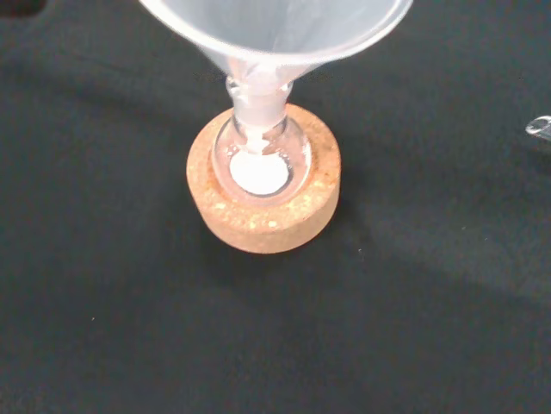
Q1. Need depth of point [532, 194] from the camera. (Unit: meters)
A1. About 0.282 meters

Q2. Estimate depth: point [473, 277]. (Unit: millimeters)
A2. About 263 millimeters

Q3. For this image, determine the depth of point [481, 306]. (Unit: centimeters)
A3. About 25.6 centimeters

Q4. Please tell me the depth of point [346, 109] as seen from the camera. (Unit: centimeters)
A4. About 31.4 centimeters

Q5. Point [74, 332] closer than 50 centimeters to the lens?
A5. Yes

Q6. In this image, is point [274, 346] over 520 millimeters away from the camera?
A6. No

